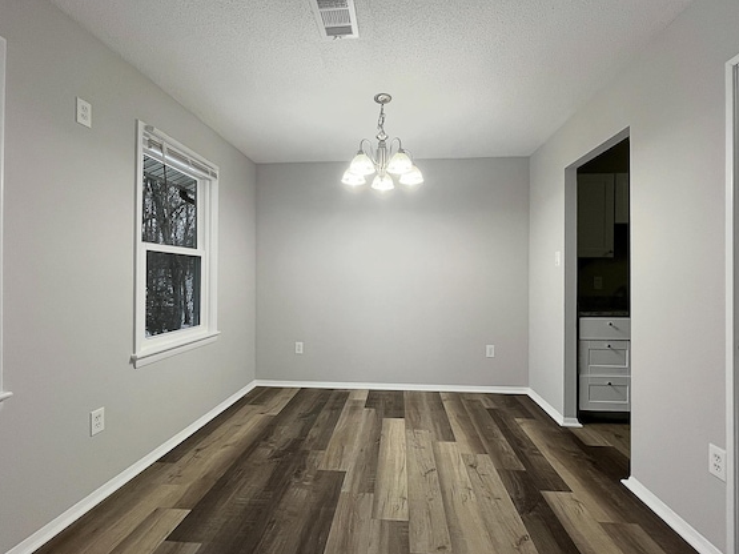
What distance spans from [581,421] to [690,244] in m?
2.26

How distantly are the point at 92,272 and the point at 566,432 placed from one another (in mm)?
3443

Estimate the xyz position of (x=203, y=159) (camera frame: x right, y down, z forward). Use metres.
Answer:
(-1.34, -0.95, 3.74)

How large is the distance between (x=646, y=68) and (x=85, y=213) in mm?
3045

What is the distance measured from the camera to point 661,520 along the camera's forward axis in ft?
7.31

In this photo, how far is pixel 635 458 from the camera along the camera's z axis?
2.58 meters

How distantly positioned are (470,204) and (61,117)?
366cm

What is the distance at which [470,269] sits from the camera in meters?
4.84

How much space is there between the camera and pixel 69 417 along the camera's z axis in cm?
225

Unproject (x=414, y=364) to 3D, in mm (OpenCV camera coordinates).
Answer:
(483, 927, 4908)

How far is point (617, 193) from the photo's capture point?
13.8ft

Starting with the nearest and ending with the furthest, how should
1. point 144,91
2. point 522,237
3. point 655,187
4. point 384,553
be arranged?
point 384,553 → point 655,187 → point 144,91 → point 522,237

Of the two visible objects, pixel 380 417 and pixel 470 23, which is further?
pixel 380 417

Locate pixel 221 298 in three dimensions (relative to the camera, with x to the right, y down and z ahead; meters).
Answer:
(-1.33, 0.20, 4.16)

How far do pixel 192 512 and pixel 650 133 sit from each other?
10.0ft

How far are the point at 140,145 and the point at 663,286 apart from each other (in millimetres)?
3061

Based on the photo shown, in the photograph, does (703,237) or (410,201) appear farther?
(410,201)

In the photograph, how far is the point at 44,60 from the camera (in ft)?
6.82

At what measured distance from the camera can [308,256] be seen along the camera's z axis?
5018 mm

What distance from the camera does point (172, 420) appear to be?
325 centimetres

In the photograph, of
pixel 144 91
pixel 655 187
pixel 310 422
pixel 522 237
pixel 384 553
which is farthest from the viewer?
pixel 522 237

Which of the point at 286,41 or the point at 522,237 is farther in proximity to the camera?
the point at 522,237

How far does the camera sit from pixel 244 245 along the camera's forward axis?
4727 mm
